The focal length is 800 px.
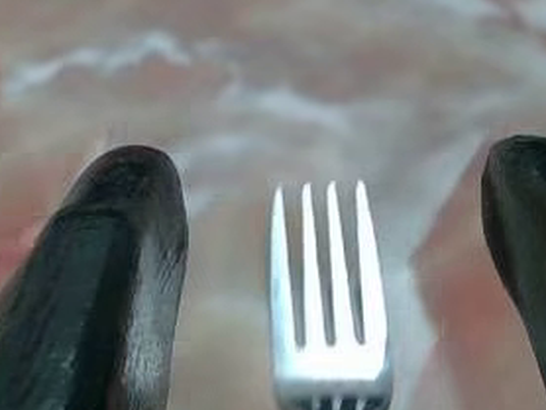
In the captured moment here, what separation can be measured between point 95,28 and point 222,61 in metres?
0.055

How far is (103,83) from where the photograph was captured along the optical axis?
251mm

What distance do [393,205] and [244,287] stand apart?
4.5 centimetres

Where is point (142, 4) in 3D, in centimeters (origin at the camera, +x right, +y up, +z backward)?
(-4.9, 7.5, -29.1)

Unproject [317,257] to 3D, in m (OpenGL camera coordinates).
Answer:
(0.010, -0.012, -0.187)

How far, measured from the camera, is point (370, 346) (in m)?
0.167

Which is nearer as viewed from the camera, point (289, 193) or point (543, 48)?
point (289, 193)

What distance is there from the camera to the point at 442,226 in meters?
0.194

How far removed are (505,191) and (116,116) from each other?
0.158 metres

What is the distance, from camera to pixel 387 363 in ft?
0.541

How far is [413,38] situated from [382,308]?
120 mm

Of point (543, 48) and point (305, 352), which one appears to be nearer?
point (305, 352)

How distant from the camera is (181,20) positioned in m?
0.280

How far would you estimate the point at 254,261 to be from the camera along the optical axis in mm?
188

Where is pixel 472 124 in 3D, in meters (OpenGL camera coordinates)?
(0.056, 0.023, -0.225)

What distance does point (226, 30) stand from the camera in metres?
0.273

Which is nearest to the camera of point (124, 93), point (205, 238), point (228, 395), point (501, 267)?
point (501, 267)

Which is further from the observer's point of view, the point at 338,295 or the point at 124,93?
the point at 124,93

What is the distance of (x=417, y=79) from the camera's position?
24.4cm

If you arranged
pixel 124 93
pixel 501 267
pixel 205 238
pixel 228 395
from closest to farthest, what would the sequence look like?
pixel 501 267
pixel 228 395
pixel 205 238
pixel 124 93

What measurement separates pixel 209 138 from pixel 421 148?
0.059 m

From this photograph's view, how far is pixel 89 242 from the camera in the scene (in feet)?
0.240

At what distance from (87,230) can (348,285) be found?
11.1 centimetres
